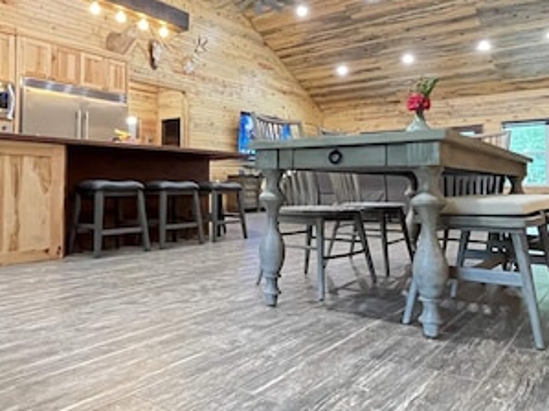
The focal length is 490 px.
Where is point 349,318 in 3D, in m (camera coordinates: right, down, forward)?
(0.31, 0.46, 2.11)

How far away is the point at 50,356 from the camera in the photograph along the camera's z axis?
5.21 ft

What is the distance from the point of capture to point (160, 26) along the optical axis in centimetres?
504

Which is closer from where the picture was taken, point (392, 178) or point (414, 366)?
point (414, 366)

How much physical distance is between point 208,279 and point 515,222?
171 cm

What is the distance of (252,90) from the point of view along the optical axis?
9501 millimetres

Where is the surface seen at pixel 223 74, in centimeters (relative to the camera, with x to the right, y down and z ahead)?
(-98, -248, 885)

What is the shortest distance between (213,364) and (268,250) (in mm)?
796

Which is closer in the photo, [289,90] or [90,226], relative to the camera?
[90,226]

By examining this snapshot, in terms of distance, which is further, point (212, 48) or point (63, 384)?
point (212, 48)

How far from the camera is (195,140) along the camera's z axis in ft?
27.1

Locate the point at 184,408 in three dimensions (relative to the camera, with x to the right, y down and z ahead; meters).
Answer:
(-0.23, 0.50, 1.25)

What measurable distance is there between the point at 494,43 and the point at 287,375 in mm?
8436

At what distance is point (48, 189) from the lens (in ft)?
11.4

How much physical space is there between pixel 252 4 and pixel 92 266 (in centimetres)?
448

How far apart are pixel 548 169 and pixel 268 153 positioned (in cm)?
853

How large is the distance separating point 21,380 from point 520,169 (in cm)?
330

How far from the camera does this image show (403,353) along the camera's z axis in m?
1.68

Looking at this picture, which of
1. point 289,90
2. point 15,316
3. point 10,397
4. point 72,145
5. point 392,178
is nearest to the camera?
point 10,397

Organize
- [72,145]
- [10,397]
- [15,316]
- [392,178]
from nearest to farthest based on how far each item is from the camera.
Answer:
[10,397], [15,316], [72,145], [392,178]

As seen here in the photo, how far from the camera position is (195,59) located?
828cm

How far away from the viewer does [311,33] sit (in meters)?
9.28

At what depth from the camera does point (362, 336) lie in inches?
73.3
